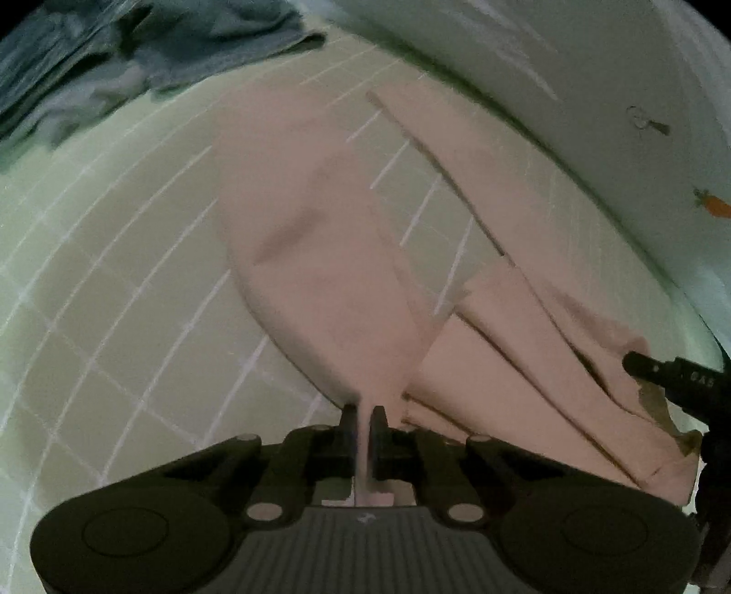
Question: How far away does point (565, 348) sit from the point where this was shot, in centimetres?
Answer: Point (565, 348) sits about 21.8 cm away.

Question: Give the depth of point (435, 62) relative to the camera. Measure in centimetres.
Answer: Approximately 32.4 cm.

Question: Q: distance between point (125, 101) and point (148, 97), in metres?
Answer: I get 0.022 m.

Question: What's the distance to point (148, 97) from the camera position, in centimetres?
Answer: Point (148, 97) sits about 19.5 cm away.

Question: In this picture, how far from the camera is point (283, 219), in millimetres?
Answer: I'd say 191 mm.

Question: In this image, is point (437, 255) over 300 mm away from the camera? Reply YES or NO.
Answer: NO.

